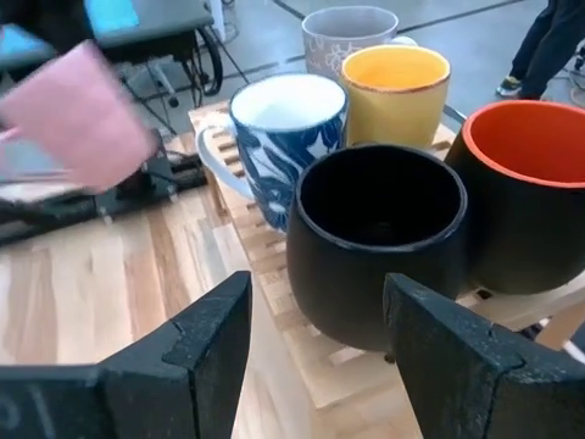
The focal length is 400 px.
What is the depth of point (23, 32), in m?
0.316
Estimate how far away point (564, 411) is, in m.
0.047
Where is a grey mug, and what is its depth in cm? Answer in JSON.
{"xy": [333, 40], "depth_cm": 39.6}
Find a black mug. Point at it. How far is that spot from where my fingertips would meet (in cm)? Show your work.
Where the fingertips would meet: pixel (319, 289), depth ≈ 10.9 cm
Black mug: pixel (379, 205), depth ≈ 25.6 cm
Forward = object depth - fingertip depth = 25.6 - 10.9 = 14.7 cm
Right of the fingertips ≈ 5.3 cm
Down from the fingertips ≈ -2.9 cm
Straight-line distance = √(forward² + right² + down²) = √(14.7² + 5.3² + (-2.9)²) = 15.9 cm
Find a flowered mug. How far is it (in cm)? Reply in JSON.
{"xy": [284, 121], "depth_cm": 27.7}
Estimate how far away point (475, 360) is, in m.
0.064
